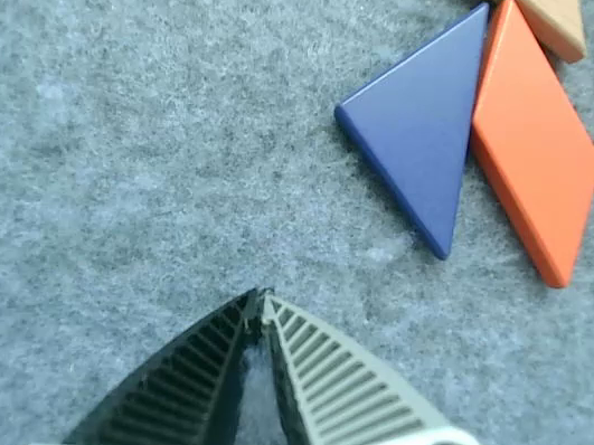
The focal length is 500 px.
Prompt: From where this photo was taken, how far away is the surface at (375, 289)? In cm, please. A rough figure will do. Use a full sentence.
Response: The photo places the surface at (375, 289) at a depth of 13 centimeters.

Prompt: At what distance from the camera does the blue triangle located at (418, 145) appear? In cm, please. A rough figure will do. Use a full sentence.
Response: The camera sees the blue triangle located at (418, 145) at a depth of 13 centimeters.

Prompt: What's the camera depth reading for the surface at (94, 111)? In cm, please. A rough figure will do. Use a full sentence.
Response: Measured from the camera, the surface at (94, 111) is 13 centimeters away.

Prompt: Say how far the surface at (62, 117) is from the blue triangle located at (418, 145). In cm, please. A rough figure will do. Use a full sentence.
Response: The surface at (62, 117) and the blue triangle located at (418, 145) are 9 centimeters apart.

